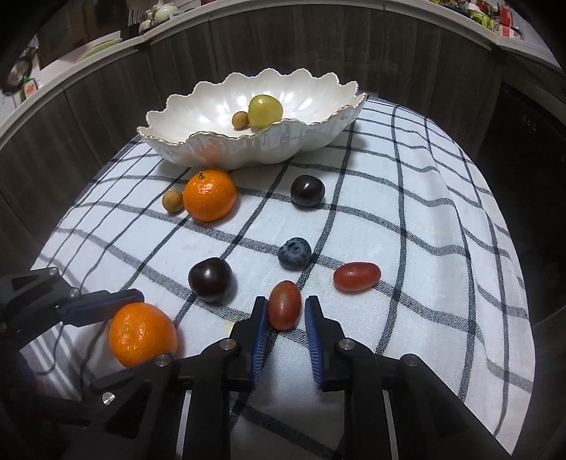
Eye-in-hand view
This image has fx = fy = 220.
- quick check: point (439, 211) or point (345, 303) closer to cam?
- point (345, 303)
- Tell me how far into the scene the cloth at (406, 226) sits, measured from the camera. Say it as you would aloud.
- sixteen centimetres
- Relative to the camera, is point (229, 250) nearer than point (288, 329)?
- no
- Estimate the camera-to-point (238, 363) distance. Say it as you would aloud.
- seven centimetres
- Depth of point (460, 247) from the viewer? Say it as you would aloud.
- twelve centimetres
